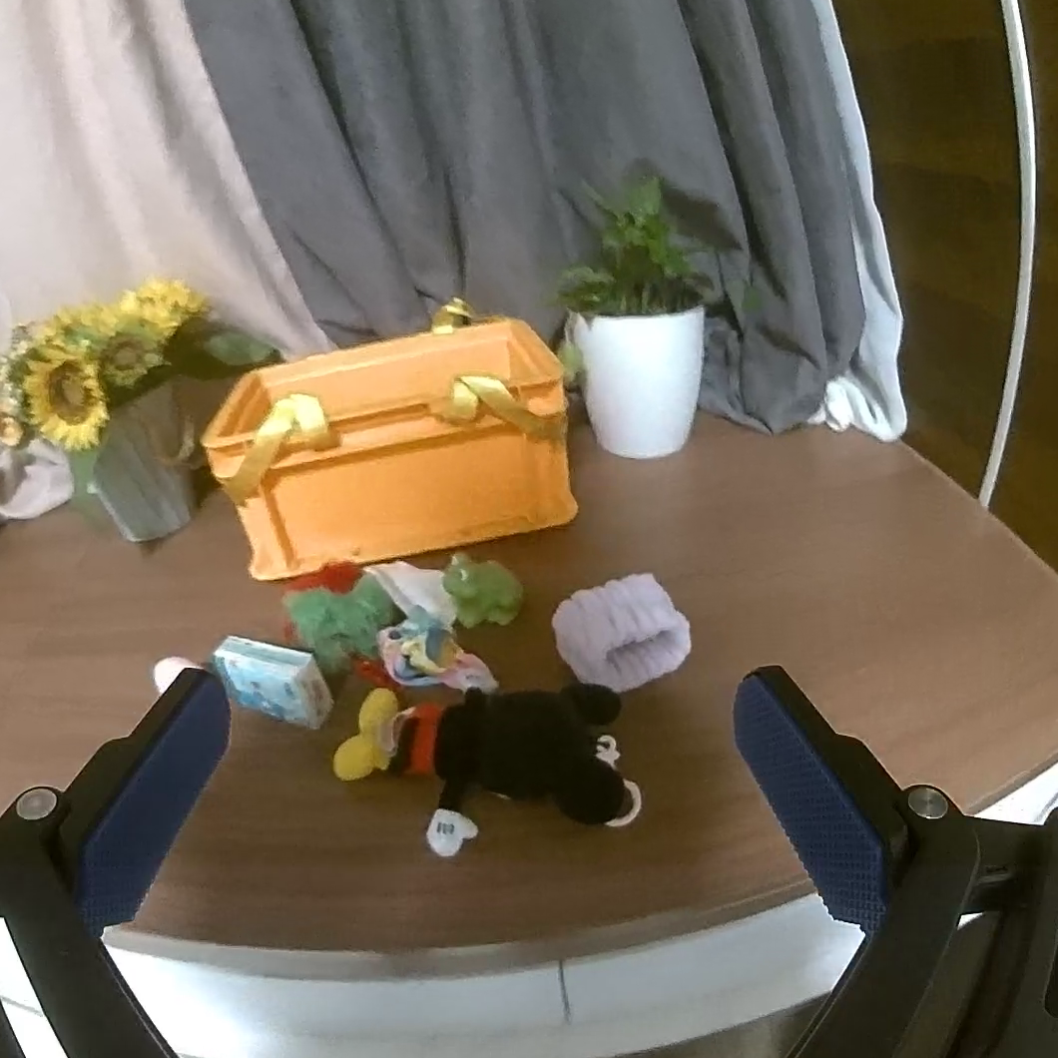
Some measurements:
**Question:** Which way should a virtual pan shift the view, left or right, so that the small blue printed box at pixel <272, 683> drifts toward the edge?
**Answer:** right

**Question:** Suppose the image is mirrored across its vertical midline. Is the small blue printed box at pixel <272, 683> then right or left of centre?
**Answer:** right

**Question:** Pulled directly away from the camera, would the black mouse plush lead the way ahead of the white potted plant?
**Answer:** no

**Question:** If a horizontal line sweeps down the photo from its top edge, which would it touch first, the black mouse plush or the white potted plant?
**Answer:** the white potted plant

**Question:** If the items were listed from top to bottom as they appear in the image, would the white potted plant come before the green frog?
**Answer:** yes

